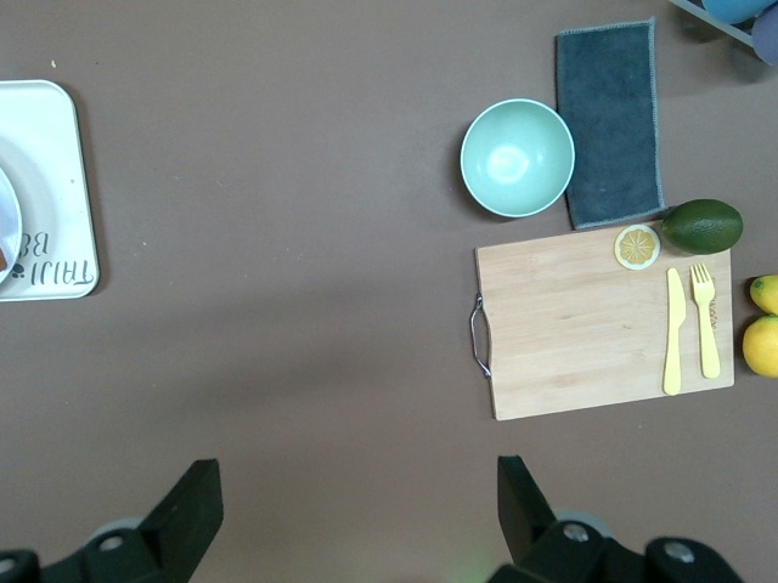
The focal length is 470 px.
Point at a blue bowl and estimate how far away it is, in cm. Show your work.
Position in the image: (517, 158)
Edges: (517, 98), (517, 216)
Span in pixels = 216 - 98 = 118 px
Actual span: about 13.6 cm
Depth = focal length * actual span / span in pixels = 470 * 13.6 / 118 = 54.2 cm
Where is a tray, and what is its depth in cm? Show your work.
Position in the image: (55, 267)
Edges: (49, 81), (49, 299)
Span in pixels = 299 - 81 = 218 px
Actual span: about 26.8 cm
Depth = focal length * actual span / span in pixels = 470 * 26.8 / 218 = 57.8 cm
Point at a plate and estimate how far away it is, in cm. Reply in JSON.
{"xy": [9, 203], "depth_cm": 58.4}
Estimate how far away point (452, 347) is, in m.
0.63
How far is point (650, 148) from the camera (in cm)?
59.1
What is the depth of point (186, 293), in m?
0.61
